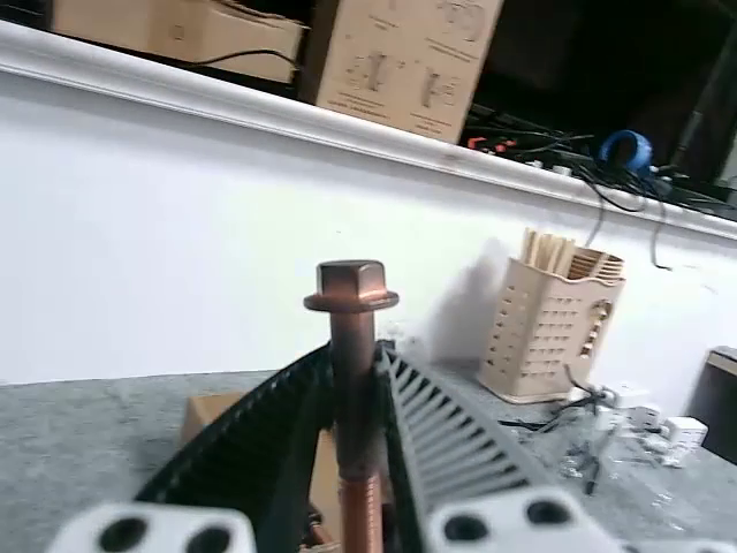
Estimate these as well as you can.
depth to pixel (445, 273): 64.9 centimetres.
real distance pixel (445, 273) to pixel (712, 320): 80.0 centimetres.
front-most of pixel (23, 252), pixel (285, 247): Pixel (23, 252).
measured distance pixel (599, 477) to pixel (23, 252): 53.7 centimetres.
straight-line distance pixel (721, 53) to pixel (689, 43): 8.5 centimetres.
